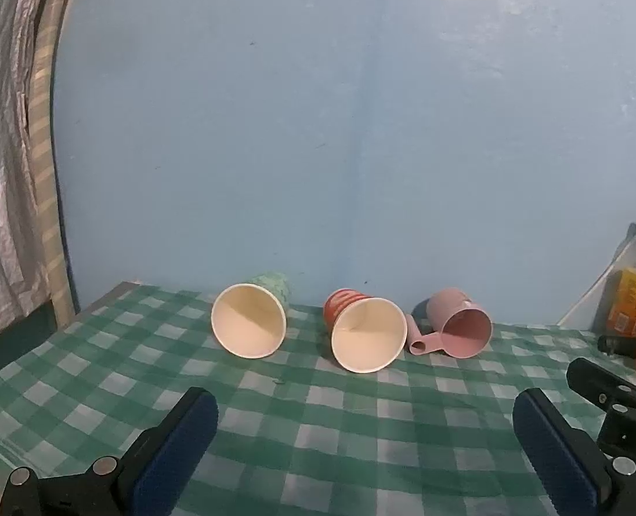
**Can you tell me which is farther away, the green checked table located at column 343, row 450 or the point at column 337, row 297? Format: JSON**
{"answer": "point at column 337, row 297"}

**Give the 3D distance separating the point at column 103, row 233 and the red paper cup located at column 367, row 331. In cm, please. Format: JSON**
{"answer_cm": 47.3}

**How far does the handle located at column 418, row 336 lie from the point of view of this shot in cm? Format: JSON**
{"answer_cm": 44.3}

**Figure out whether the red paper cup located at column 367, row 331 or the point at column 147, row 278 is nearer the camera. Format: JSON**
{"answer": "red paper cup located at column 367, row 331"}

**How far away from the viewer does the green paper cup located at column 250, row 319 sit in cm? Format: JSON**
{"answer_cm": 42.4}

